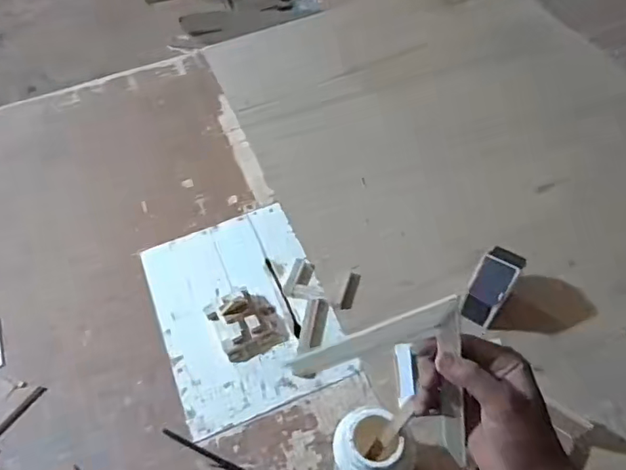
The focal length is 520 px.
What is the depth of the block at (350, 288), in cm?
88.4
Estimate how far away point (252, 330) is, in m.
0.803
